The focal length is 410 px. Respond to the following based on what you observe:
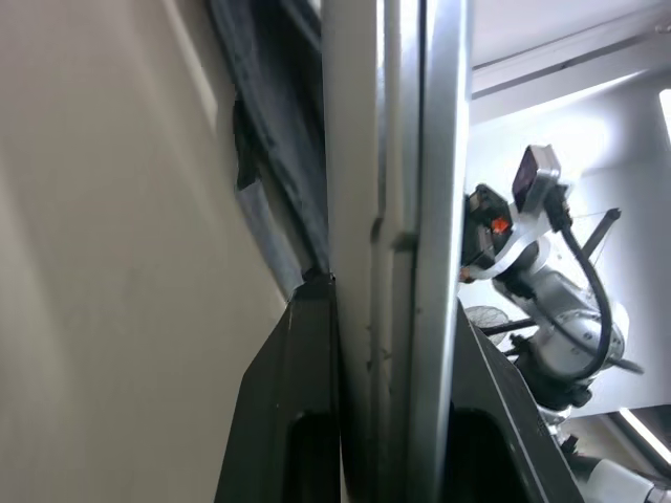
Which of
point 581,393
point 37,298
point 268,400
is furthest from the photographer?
point 581,393

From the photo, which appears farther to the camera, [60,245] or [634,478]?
[634,478]

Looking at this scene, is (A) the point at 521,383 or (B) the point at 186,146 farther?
(B) the point at 186,146

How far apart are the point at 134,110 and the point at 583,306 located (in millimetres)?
352

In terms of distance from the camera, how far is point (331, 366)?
0.212 feet

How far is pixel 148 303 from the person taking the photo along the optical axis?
0.130 metres

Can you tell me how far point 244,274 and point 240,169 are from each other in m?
0.055

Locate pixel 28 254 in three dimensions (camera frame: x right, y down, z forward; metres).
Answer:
(-0.077, 0.001, 0.102)

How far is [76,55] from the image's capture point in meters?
0.132

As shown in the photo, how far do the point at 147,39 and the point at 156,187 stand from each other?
6.7 cm

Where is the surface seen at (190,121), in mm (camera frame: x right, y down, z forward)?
(-62, -56, 177)

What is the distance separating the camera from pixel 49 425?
0.312ft

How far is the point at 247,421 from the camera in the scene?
0.197 feet

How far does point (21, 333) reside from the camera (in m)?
0.095

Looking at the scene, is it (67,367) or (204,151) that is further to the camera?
(204,151)

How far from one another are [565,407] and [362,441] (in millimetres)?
396

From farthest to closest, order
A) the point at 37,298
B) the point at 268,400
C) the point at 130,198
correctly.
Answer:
the point at 130,198 → the point at 37,298 → the point at 268,400

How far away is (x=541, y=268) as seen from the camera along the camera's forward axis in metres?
0.348

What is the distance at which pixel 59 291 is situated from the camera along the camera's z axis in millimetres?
106

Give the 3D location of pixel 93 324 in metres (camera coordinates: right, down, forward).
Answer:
(-0.066, 0.020, 0.112)

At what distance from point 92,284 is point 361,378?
0.091 meters

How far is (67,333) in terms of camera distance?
0.345 ft

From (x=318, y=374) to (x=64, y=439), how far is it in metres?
0.076
